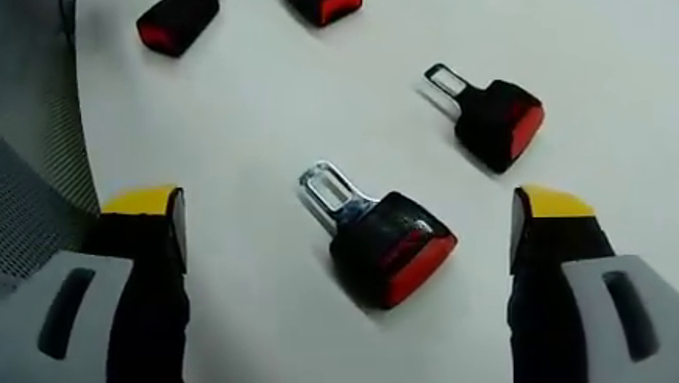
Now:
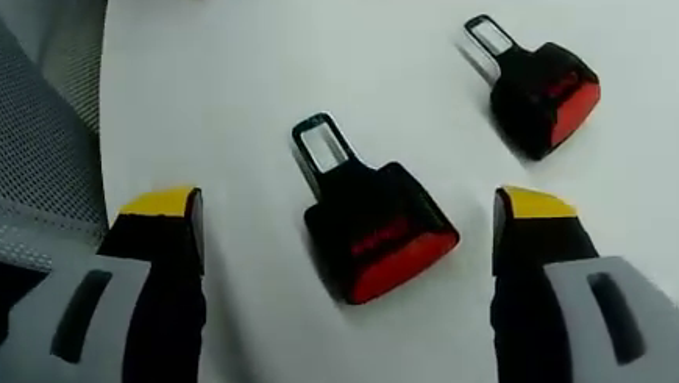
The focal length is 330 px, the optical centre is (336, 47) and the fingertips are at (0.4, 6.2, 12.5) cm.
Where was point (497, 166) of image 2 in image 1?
[469, 183]
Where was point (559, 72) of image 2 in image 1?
[509, 102]
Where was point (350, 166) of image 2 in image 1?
[355, 202]
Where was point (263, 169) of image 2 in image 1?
[276, 217]
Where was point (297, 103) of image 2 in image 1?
[292, 155]
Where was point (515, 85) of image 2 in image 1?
[477, 115]
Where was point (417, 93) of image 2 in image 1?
[394, 134]
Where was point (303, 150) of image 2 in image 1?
[313, 195]
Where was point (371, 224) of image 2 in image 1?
[391, 238]
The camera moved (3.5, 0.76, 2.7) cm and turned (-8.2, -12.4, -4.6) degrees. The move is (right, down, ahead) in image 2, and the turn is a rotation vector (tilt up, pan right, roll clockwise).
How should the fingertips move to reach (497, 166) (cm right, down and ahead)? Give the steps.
In image 1: (469, 183)
Lens distortion: significant, but it mostly cancels in the depth
Without the rotation = (469, 183) rotated by (8.2, 12.4, 4.6) degrees = (541, 156)
Shift in x = 541 - 497 = 44 px
Pixels from centre = 541 - 336 = 205 px
Depth = (focal length · move right - pixels from centre · move ahead) / shift = (330 · 3.5 - 205 · 2.7) / 44 = (1155 - 553.5) / 44 = 601.5 / 44 = 13.7 cm
Right of the camera ≈ 7.6 cm
Down from the camera ≈ 5.7 cm
Offset = (right, down, depth) - fingertips = (7.6, 5.7, 13.7) - (0.4, 6.2, 12.5) = (7.2, -0.5, 1.2) cm
Would closing now pinch that exact spot? no
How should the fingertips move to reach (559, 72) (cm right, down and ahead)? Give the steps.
In image 1: (509, 102)
Lens distortion: too large to triangulate
Depth ≈ 13.7 cm
Right of the camera ≈ 11.1 cm
Down from the camera ≈ 1.2 cm
Offset = (right, down, depth) - fingertips = (11.1, 1.2, 13.7) - (0.4, 6.2, 12.5) = (10.7, -5.0, 1.2) cm
Would closing now pinch that exact spot? no
